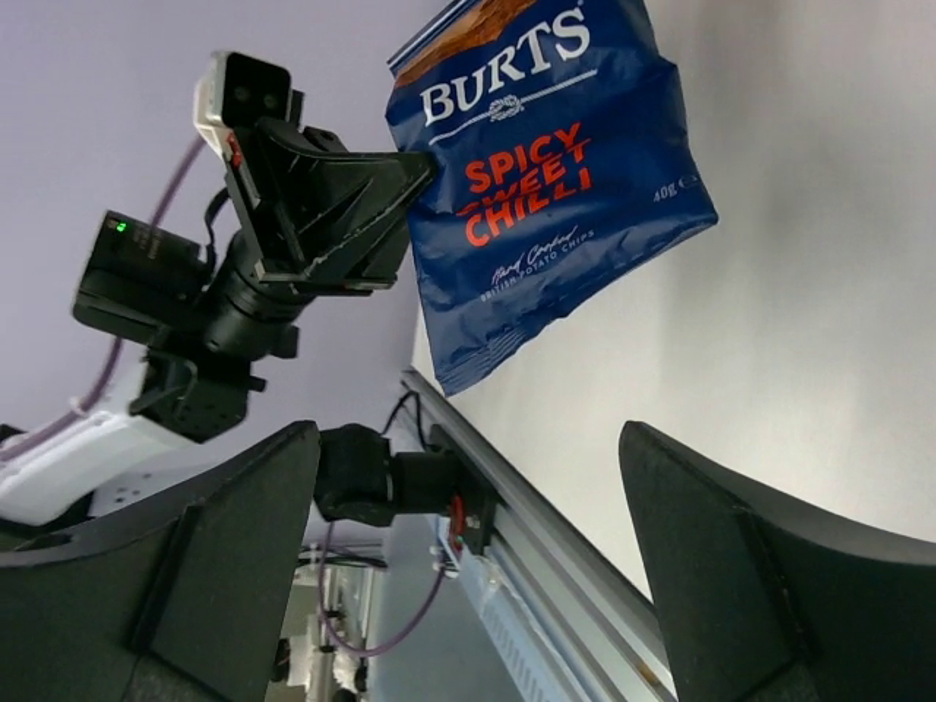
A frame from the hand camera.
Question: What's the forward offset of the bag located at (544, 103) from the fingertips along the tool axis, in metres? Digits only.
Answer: 0.142

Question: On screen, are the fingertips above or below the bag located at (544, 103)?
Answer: below

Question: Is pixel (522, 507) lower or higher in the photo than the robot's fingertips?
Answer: lower

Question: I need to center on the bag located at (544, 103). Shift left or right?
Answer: right

